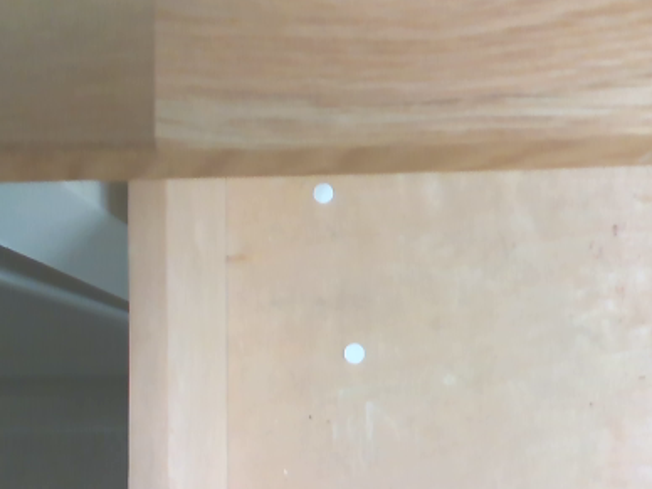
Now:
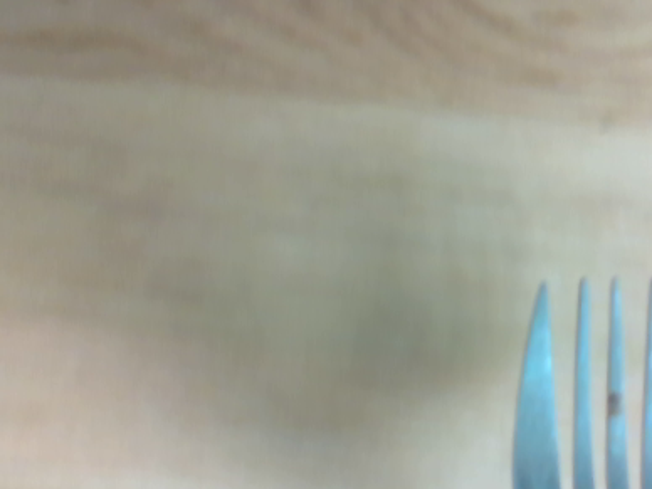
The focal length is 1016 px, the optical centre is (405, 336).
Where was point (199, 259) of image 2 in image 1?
out of view
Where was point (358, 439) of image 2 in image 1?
out of view
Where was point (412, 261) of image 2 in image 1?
out of view
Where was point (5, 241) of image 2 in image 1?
out of view
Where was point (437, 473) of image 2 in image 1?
out of view
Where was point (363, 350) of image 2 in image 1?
out of view
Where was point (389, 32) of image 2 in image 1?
out of view
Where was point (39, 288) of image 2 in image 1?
out of view
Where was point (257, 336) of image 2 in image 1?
out of view
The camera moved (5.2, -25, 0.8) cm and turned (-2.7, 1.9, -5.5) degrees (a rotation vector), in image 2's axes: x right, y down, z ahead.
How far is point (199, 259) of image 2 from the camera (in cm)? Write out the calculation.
In image 1: out of view, so can't triangulate
Estimated depth ≈ 21.1 cm
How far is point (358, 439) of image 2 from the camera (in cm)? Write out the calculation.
In image 1: out of view, so can't triangulate
Estimated depth ≈ 21.2 cm
